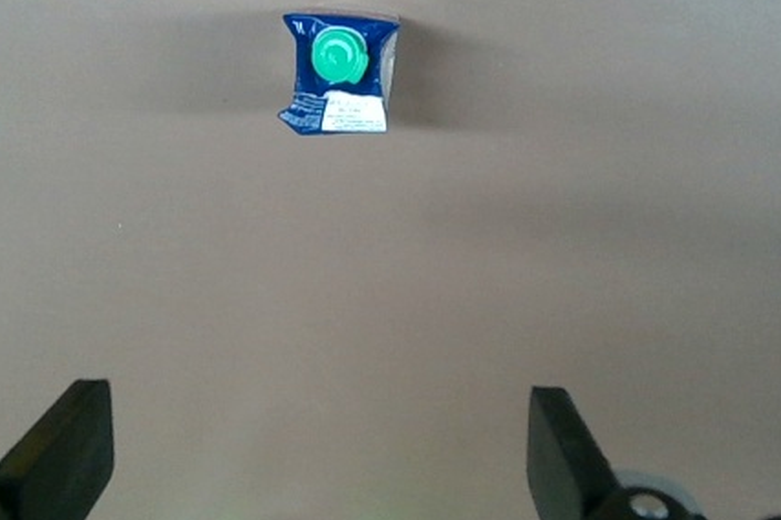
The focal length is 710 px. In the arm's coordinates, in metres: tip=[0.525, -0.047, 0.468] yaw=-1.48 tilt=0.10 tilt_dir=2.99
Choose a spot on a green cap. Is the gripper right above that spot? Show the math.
Green cap: pixel (337, 48)
Going straight down, the gripper lands at: (367, 130)
Offset right in the picture ≈ -0.012 m
Offset up in the picture ≈ 0.078 m
Picture right, in the arm's axes = (cos(yaw), sin(yaw)) = (cos(-1.48), sin(-1.48)) = (0.091, -0.996)
Picture up, in the arm's axes = (-sin(yaw), cos(yaw)) = (0.996, 0.091)
Move = offset right × picture right + offset up × picture up = -0.012 × (0.091, -0.996) + 0.078 × (0.996, 0.091) = (0.077, 0.019) m
Goal = tip + move = (0.525, -0.047) + (0.077, 0.019) = (0.602, -0.028) m
Distance to move = √(0.077² + 0.019²) = 0.079 m
Lined up (within 0.02 m)? 0.079 ≥ 0.02, so no
